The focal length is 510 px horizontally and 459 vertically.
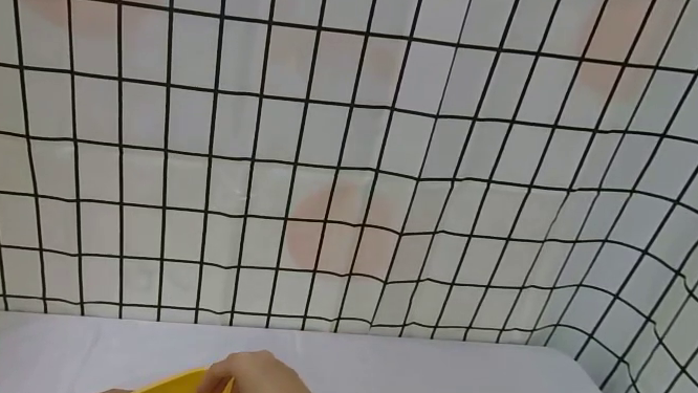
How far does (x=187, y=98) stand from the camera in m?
0.552

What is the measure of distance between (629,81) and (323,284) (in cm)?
46.0

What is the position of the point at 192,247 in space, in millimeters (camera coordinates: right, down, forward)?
(-204, 74, 638)

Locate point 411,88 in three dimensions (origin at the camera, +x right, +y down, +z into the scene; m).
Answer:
(0.069, -0.135, 0.592)

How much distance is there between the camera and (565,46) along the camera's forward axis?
23.82 inches

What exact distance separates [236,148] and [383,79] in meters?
0.189

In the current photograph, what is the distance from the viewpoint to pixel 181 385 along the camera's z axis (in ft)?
1.738

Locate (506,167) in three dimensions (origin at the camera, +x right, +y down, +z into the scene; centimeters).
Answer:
(19.3, -3.9, 66.5)

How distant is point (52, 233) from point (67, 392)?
0.215 meters

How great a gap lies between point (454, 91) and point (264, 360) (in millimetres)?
381

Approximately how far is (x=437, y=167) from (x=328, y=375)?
327 millimetres

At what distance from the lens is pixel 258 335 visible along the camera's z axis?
0.700m

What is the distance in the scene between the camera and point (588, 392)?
0.741 meters

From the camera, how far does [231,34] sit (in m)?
0.530

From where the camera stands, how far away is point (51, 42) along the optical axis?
19.62 inches

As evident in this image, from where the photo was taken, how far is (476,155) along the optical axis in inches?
25.40

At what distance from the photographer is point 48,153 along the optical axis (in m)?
0.548
